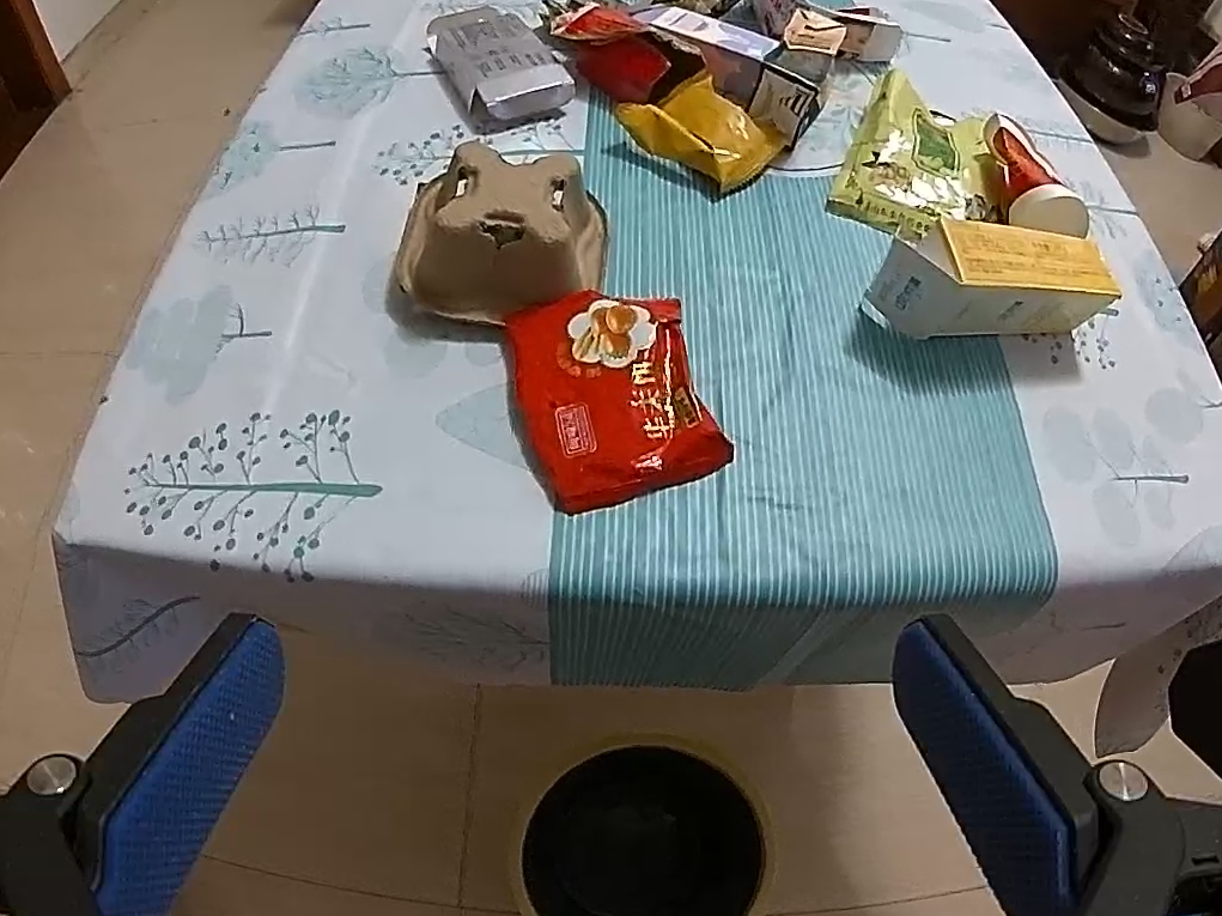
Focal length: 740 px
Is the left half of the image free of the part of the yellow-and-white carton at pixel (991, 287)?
Yes.
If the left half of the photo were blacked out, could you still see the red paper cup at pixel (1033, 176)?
Yes.
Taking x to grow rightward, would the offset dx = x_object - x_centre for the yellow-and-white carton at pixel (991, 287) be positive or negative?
Positive.
